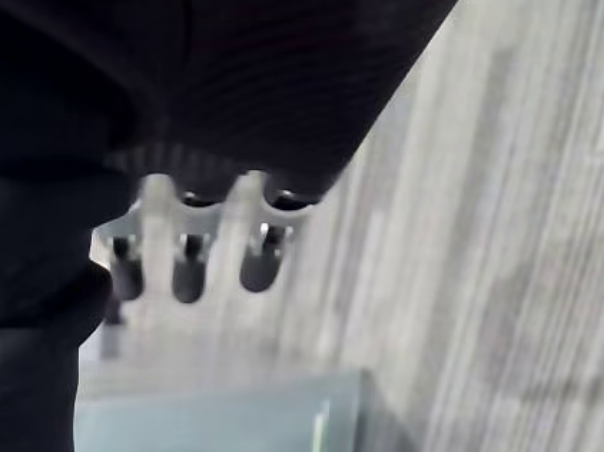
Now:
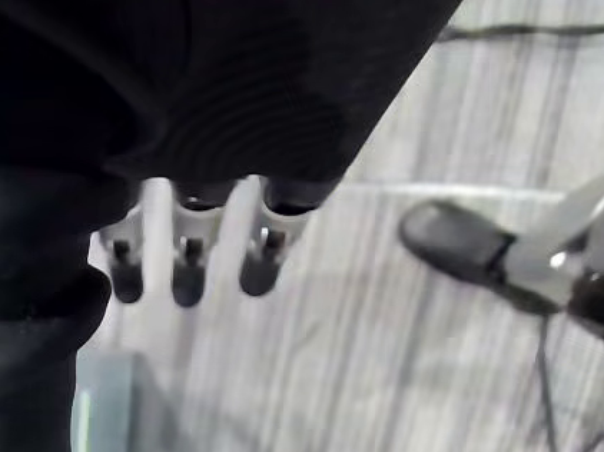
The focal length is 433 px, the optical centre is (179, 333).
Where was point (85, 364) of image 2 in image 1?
[323, 386]
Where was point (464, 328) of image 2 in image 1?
out of view
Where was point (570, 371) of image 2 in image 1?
out of view
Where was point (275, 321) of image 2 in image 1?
[567, 340]
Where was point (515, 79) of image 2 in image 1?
out of view
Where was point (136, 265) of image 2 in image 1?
on the gripper
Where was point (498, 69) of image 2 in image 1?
out of view
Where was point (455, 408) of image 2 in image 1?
out of view
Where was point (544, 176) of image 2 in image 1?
out of view
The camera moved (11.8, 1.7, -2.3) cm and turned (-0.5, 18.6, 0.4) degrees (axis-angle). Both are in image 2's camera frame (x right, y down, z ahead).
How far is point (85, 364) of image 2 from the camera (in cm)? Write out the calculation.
Same point in image 1: (323, 386)
Lens distortion: small
Without the rotation = (323, 386) rotated by (0.5, -18.6, -0.4) degrees = (178, 379)
Parallax in x = 178 - 85 = 93 px
Pixels from centre = 178 - 179 = -1 px
Depth = (focal length * move right - pixels from centre * move ahead) / parallax = (433 * 11.8 - (-1) * (-2.3)) / 93 = (5109.4 - 2.3) / 93 = 5107.1 / 93 = 54.9 cm
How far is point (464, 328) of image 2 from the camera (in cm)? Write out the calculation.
Same point in image 1: out of view, so can't triangulate
Depth ≈ 51.5 cm
